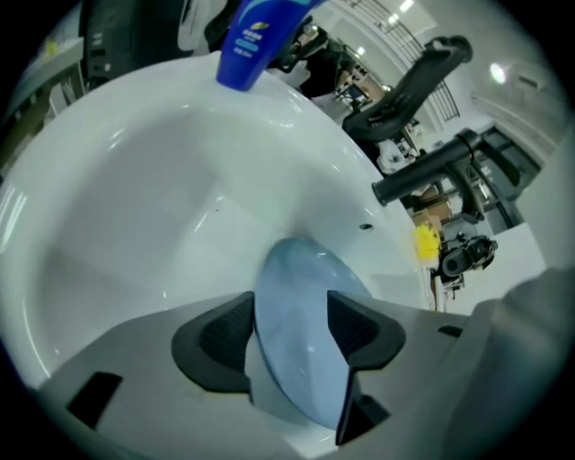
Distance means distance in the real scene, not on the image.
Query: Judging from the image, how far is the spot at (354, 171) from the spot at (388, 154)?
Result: roughly 0.469 m
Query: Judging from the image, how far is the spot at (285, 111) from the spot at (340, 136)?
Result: roughly 0.098 m
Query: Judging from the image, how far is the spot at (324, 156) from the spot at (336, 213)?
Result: roughly 0.077 m
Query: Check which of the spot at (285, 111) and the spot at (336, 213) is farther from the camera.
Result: The spot at (336, 213).
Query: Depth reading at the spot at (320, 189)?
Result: Close to 0.162 m.
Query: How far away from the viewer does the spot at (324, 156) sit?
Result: Its depth is about 0.150 m.
